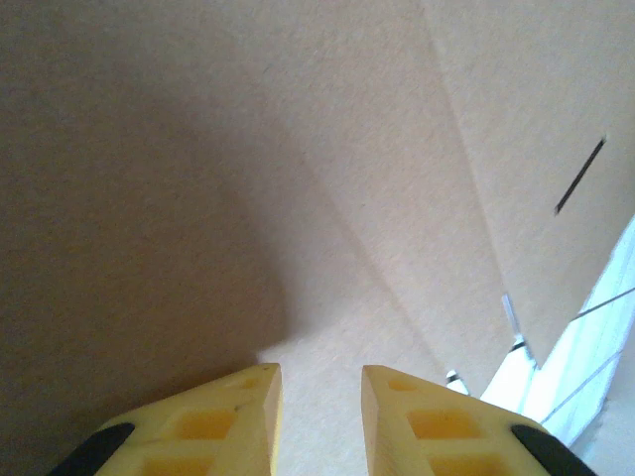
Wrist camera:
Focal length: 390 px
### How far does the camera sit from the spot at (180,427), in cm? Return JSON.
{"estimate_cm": 6.8}

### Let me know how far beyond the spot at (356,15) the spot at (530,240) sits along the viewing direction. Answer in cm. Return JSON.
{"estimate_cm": 10.8}

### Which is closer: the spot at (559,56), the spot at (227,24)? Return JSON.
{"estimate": "spot at (227,24)"}

